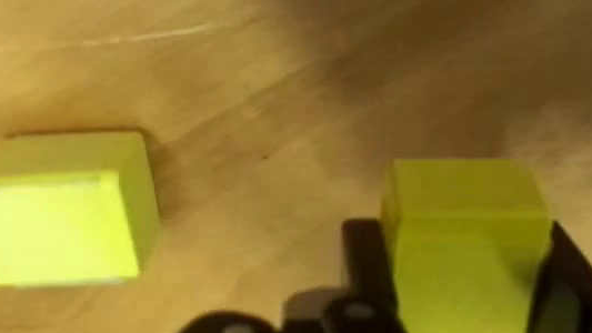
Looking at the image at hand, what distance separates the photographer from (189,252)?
0.215m

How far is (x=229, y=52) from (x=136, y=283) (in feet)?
0.246

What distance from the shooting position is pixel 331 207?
0.677 feet

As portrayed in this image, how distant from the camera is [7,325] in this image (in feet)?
0.757

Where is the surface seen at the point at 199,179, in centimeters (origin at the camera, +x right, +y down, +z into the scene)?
(-2.4, 0.3, 20.1)

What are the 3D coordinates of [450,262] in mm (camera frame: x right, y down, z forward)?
(28, 18, 149)

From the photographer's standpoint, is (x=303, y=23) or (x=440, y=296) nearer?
(x=440, y=296)

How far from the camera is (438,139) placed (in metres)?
0.195

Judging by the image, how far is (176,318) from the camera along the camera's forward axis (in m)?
0.229

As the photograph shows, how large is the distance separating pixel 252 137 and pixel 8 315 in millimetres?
92

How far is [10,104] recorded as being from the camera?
0.190 meters

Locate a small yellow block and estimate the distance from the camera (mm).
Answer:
(469, 275), 150 mm

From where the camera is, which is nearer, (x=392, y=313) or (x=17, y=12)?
(x=392, y=313)

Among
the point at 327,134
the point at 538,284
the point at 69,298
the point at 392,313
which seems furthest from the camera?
the point at 69,298

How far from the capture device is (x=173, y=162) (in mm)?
199

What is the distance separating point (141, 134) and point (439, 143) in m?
0.070

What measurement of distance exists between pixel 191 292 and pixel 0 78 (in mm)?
76

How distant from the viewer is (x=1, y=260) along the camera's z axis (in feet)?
0.582
